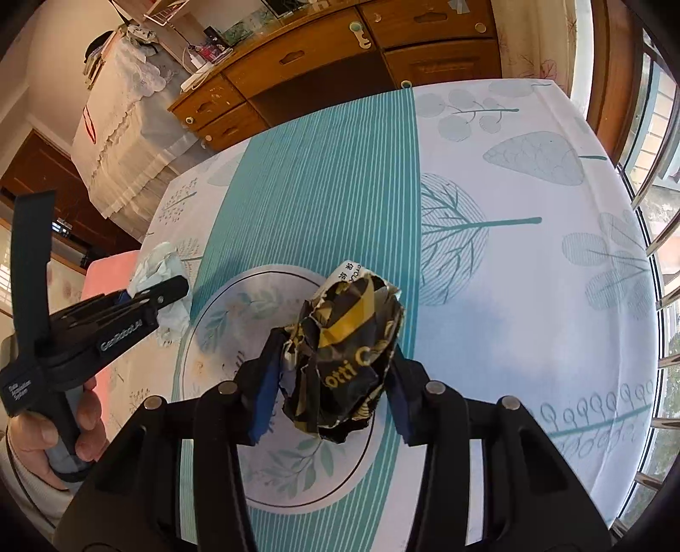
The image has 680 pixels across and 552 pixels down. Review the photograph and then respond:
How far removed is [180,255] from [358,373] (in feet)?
0.990

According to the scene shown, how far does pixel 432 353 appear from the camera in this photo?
0.132m

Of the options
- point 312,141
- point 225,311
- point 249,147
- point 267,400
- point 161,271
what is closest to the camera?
point 267,400

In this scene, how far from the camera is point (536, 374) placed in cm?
9.9

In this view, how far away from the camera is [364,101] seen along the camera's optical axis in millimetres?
250

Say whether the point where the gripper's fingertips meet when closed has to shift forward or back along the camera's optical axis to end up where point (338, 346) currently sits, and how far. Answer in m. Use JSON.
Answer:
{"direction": "back", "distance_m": 0.049}

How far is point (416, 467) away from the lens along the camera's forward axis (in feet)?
0.353

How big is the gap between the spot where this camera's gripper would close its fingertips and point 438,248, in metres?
0.084

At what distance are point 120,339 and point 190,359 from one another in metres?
0.131

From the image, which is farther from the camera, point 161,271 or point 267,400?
point 161,271

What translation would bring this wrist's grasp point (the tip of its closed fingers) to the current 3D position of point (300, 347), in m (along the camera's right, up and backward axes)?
(-0.013, 0.007, 0.035)

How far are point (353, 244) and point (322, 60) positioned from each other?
28.17 inches

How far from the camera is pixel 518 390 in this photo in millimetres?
101

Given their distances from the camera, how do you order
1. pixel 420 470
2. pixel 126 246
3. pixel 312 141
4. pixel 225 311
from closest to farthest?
1. pixel 420 470
2. pixel 225 311
3. pixel 312 141
4. pixel 126 246

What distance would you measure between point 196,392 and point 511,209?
290 mm

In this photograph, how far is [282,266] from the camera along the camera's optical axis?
205 millimetres

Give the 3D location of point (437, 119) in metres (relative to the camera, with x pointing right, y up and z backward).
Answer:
(0.094, 0.133, -0.194)

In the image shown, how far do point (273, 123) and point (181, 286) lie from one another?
2.905 feet

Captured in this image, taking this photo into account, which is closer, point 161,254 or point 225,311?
point 161,254

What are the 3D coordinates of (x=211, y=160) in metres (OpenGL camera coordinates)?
(-0.198, 0.175, -0.370)

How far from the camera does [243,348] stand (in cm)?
19.0

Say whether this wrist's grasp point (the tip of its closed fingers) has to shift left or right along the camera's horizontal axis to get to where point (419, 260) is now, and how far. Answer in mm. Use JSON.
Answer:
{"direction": "right", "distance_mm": 53}

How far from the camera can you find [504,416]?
0.056 metres

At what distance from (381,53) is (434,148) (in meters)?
0.612

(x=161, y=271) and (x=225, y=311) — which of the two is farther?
(x=225, y=311)

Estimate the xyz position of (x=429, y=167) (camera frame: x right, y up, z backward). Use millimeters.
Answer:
(73, 76, -179)

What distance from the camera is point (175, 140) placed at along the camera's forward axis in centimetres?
93.3
